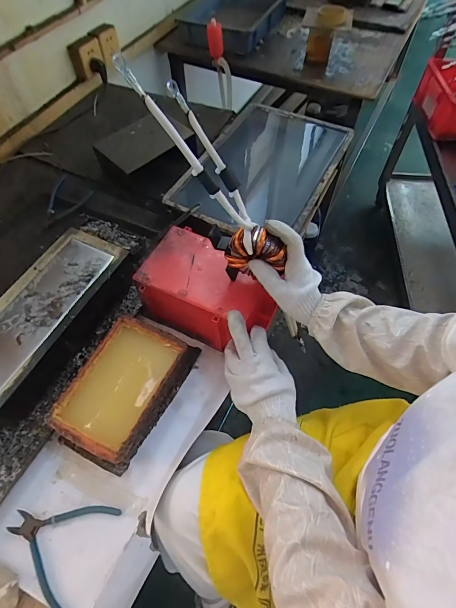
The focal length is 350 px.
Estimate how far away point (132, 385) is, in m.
0.526
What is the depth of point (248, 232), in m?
0.397
